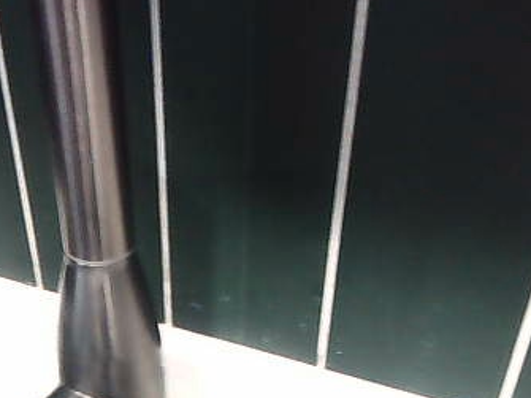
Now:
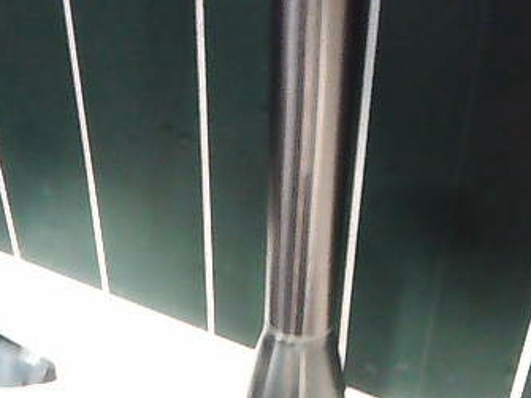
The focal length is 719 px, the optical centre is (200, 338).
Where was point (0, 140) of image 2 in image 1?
out of view
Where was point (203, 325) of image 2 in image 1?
[32, 281]
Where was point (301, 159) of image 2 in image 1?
[72, 69]
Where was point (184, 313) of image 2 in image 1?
[11, 270]
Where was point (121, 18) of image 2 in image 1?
out of view
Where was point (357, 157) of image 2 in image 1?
[155, 88]
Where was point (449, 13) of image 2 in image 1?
out of view
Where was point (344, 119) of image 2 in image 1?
[110, 25]
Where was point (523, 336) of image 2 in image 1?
[326, 257]
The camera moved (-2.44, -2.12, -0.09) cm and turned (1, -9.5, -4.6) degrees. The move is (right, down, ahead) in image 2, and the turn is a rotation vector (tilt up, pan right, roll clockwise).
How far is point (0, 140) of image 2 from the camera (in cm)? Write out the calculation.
Same point in image 1: out of view, so can't triangulate
Estimated depth ≈ 42.0 cm
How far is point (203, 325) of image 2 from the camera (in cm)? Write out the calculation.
Same point in image 1: (32, 281)
Lens distortion: small
Without the rotation = (32, 281) rotated by (-1, 9.5, 4.6) degrees = (159, 287)
Shift in x = 159 - 203 = -44 px
Pixels from centre = 159 - 200 = -41 px
Depth = (focal length · move right - pixels from centre · move ahead) / shift = (719 · (-2.44) - (-41) · (-0.09)) / (-44) = (-1754.36 - 3.69) / (-44) = -1758.05 / (-44) = 40.0 cm
